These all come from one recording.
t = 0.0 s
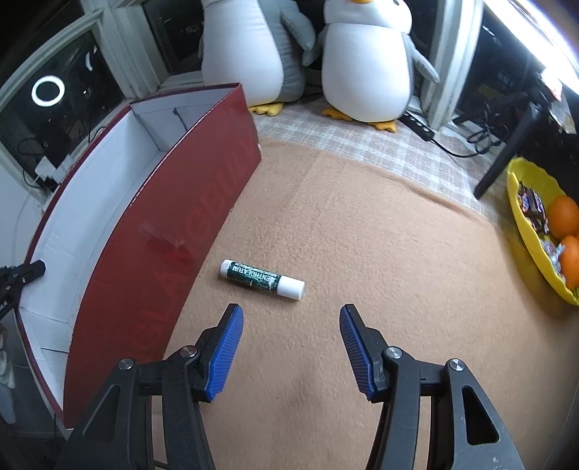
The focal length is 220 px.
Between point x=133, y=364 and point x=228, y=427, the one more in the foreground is point x=133, y=364.
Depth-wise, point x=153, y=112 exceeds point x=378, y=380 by fourteen centimetres.
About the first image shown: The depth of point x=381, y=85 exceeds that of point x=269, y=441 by six centimetres.
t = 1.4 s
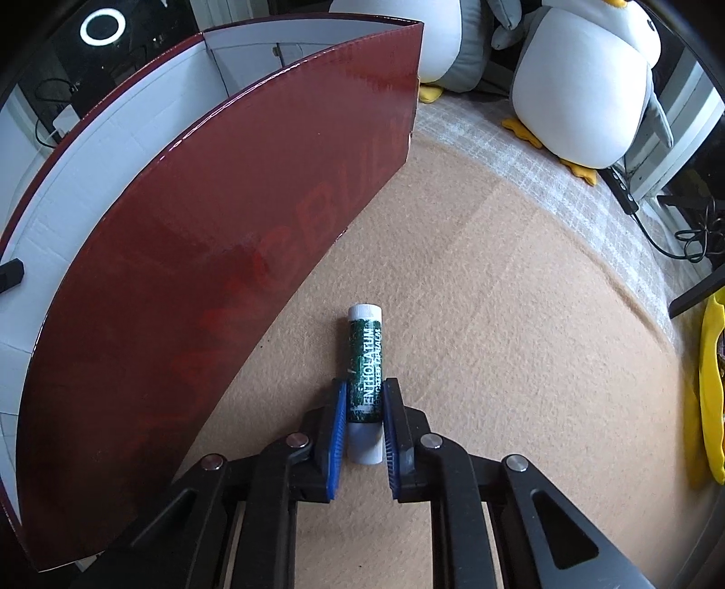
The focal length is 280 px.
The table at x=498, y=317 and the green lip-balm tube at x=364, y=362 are eight centimetres apart.
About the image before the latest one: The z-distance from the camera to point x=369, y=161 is twenty-four centimetres.
